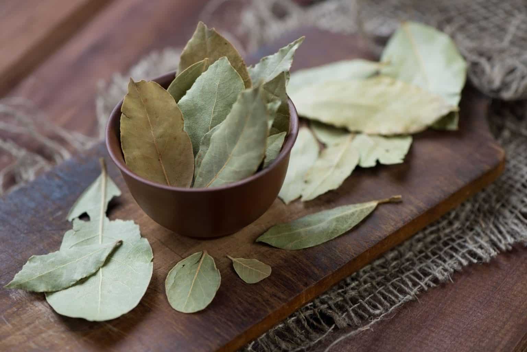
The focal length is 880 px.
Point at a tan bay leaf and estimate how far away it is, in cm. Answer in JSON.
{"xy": [371, 106], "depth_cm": 46.4}
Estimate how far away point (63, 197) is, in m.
0.432
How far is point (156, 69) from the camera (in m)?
0.566
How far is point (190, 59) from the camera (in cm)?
40.5
